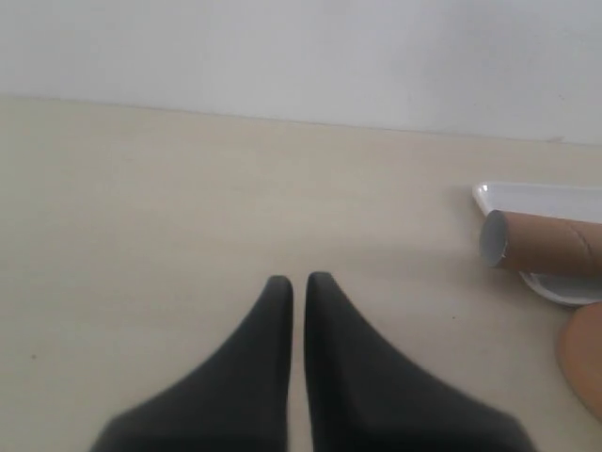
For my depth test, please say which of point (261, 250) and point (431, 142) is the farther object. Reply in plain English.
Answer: Farther: point (431, 142)
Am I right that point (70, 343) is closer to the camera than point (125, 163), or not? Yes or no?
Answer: yes
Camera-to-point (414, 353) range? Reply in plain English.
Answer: 0.334 m from the camera.
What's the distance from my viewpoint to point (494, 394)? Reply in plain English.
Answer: Close to 0.309 m.
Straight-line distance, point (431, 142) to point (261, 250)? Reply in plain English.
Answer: 0.347 m
